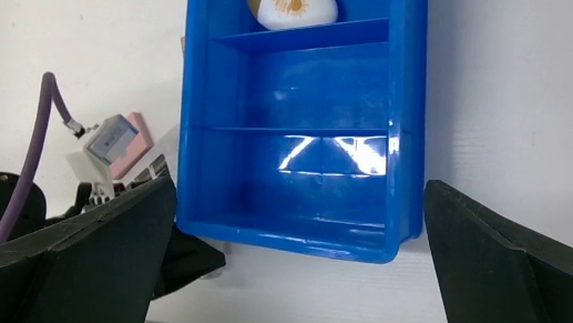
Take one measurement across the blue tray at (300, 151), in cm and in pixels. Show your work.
True size ≈ 20.3 cm
Edge pixels: (185, 60), (424, 66)
Size in pixels = sqrt((424 - 185)^2 + (66 - 60)^2) = 239 px
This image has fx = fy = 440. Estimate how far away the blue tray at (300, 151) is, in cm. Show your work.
Distance from the camera = focal length * true size / size in pixels = 440 * 20.3 / 239 = 37.4 cm
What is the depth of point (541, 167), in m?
0.32
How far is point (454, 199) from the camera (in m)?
0.12
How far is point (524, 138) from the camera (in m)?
0.32
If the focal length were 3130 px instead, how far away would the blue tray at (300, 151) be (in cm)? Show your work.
Distance from the camera = focal length * true size / size in pixels = 3130 * 20.3 / 239 = 265.9 cm
